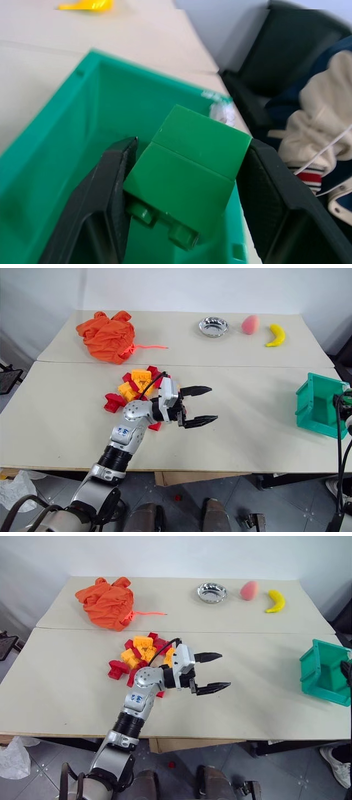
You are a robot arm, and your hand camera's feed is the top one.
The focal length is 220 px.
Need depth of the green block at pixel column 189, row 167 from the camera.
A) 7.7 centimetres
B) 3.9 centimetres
A)
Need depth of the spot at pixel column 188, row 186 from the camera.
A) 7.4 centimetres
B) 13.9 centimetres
A)
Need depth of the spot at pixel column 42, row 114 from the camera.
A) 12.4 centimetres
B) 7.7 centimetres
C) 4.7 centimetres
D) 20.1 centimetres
A)
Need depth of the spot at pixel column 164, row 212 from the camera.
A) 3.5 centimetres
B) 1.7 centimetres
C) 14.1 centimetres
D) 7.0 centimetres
D)
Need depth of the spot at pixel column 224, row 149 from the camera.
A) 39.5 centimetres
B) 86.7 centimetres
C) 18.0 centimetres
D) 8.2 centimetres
D)
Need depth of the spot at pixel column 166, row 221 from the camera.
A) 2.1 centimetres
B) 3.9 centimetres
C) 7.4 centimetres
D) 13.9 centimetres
C)
